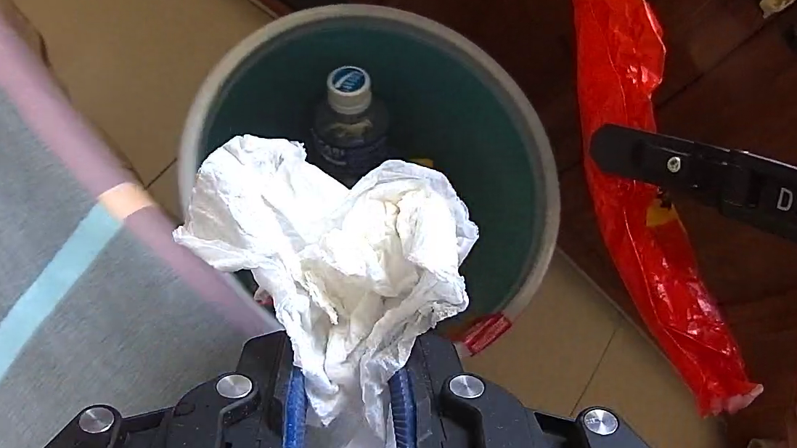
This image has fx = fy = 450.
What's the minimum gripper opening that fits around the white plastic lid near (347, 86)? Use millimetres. Around 31 mm, I'd say.
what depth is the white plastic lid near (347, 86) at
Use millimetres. About 306 mm from the camera.
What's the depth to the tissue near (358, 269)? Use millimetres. Estimated at 102 mm.
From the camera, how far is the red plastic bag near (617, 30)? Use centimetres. 14.9 cm or so.
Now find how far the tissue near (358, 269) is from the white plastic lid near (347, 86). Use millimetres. I'd say 224 mm.
